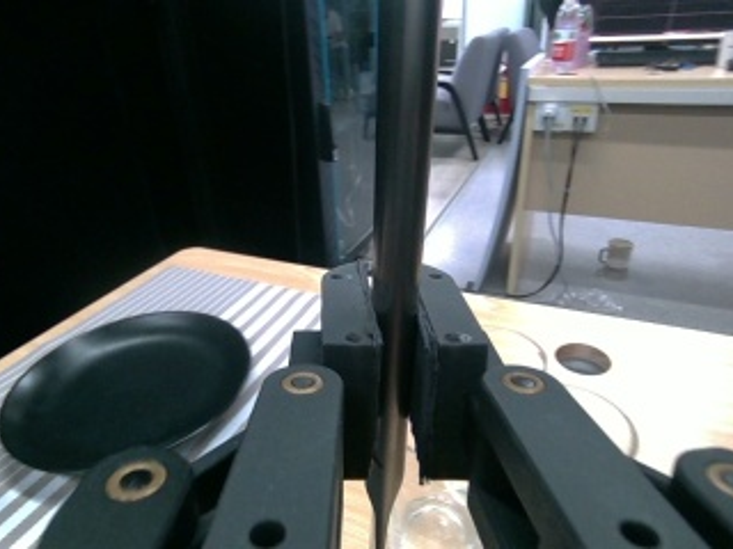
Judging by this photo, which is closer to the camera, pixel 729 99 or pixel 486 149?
pixel 729 99

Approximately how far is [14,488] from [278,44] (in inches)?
49.76

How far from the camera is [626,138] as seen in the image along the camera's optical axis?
1.46m

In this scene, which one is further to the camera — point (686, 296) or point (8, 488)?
point (686, 296)

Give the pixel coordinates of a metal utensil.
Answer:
[399,147]

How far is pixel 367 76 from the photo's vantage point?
1.90 meters

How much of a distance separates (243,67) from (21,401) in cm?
122.2

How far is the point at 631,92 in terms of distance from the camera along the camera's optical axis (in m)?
1.40

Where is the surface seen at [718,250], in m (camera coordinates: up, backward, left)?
(0.098, -2.079, -1.426)

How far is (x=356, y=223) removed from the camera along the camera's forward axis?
2039 mm

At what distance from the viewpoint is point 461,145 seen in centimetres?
375.4

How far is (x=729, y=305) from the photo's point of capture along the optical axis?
172.0 centimetres

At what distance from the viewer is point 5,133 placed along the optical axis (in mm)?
1081

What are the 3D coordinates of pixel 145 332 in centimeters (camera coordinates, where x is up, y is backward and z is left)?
(-6.1, -50.5, 23.0)

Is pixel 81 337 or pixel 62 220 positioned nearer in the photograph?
pixel 81 337

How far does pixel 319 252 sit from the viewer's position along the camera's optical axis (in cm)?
172.3

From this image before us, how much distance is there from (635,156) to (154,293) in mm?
1400

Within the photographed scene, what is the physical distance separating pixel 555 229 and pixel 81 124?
1.86 m
